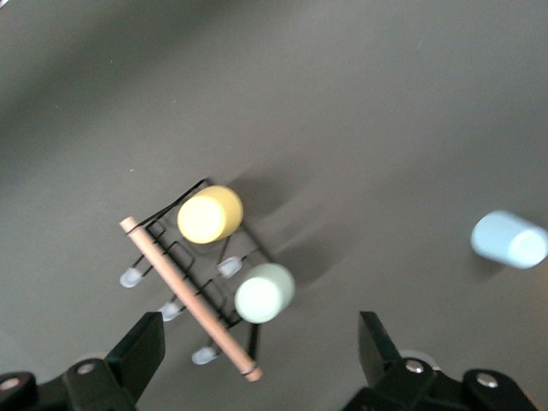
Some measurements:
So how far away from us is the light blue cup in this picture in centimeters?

48.2

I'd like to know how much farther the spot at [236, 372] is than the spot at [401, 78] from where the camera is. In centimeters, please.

8.5

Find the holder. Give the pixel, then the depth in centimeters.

[169, 223], 54.8 centimetres

